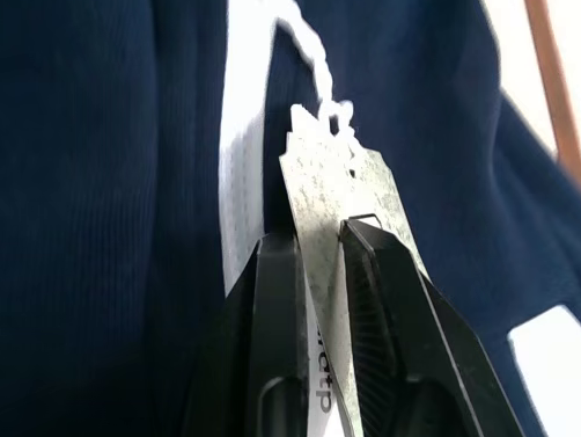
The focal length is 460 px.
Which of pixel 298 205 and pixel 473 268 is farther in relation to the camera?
pixel 473 268

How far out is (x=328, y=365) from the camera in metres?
0.094

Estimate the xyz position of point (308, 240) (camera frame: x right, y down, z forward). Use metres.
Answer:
(0.004, 0.005, 0.096)

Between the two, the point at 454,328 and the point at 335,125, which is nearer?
the point at 454,328

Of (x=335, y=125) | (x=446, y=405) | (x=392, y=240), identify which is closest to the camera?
(x=446, y=405)

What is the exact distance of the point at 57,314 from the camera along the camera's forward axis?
74mm

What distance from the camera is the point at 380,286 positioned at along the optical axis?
0.071m

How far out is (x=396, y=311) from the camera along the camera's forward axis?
0.219 feet

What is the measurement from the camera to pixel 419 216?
0.132 metres

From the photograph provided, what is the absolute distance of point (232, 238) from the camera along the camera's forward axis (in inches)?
3.87

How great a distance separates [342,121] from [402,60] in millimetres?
36

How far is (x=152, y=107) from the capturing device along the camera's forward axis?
85mm

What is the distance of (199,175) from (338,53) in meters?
0.057

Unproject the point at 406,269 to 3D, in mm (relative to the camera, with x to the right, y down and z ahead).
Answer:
(19, 8, 74)

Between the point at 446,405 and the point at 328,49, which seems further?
the point at 328,49

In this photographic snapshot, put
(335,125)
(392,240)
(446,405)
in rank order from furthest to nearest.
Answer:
(335,125)
(392,240)
(446,405)

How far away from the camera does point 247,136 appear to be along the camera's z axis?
0.338 ft

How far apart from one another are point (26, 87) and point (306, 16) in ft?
0.234

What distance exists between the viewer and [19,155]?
0.076m

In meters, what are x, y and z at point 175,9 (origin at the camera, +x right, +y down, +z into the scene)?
(-0.024, -0.043, 0.093)

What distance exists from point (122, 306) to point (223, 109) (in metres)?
0.046

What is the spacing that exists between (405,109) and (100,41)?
0.090 m

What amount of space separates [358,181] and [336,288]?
3.0 centimetres
